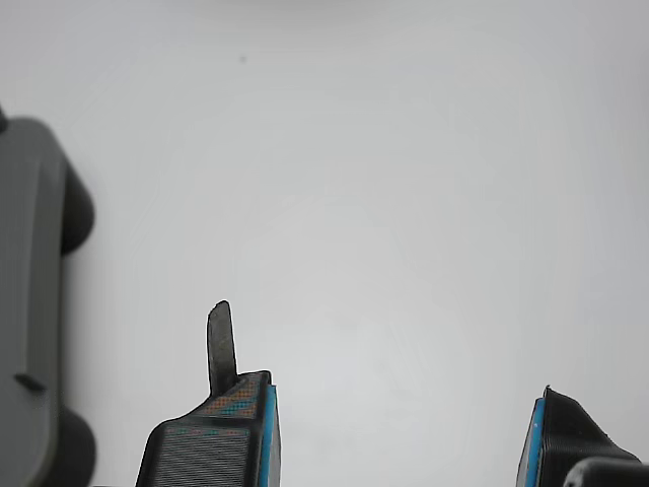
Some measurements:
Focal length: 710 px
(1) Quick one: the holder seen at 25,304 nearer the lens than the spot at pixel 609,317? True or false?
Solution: true
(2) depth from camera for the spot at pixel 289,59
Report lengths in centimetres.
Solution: roughly 35.8 cm
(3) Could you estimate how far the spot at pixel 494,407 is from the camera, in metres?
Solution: roughly 0.277 m
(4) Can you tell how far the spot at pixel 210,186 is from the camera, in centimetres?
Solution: roughly 32.6 cm
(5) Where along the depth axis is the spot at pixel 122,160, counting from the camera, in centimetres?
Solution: roughly 33.5 cm
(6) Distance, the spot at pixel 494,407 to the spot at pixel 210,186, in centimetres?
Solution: roughly 16.5 cm
